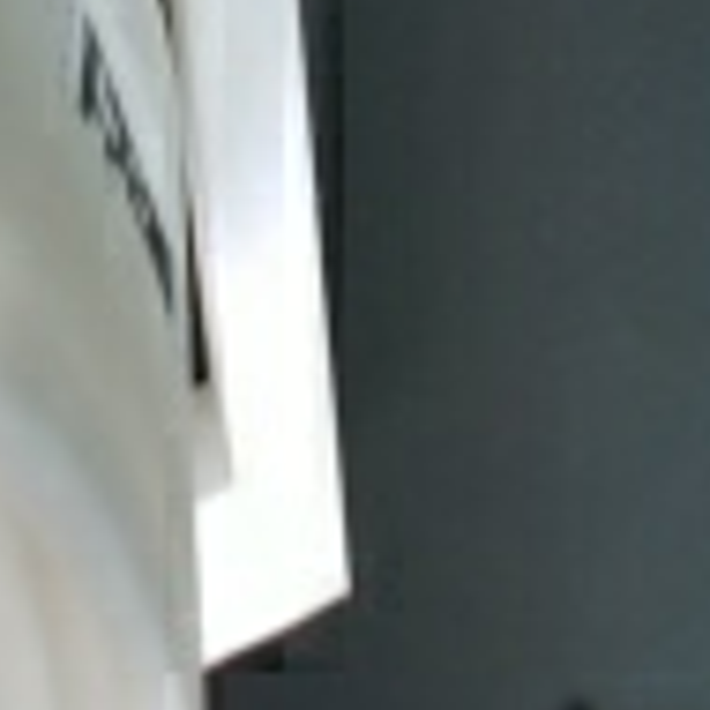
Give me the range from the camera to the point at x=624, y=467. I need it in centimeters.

28.5 cm, roughly.

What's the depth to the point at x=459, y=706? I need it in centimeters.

Its depth is about 28.5 cm.

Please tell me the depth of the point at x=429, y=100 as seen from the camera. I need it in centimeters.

Close to 25.2 cm.

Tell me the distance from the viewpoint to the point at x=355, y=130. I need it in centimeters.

It's about 24.8 cm away.

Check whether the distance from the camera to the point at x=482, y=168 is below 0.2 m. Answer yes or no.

No.

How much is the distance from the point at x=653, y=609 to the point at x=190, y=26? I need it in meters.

Somewhere around 0.149 m.

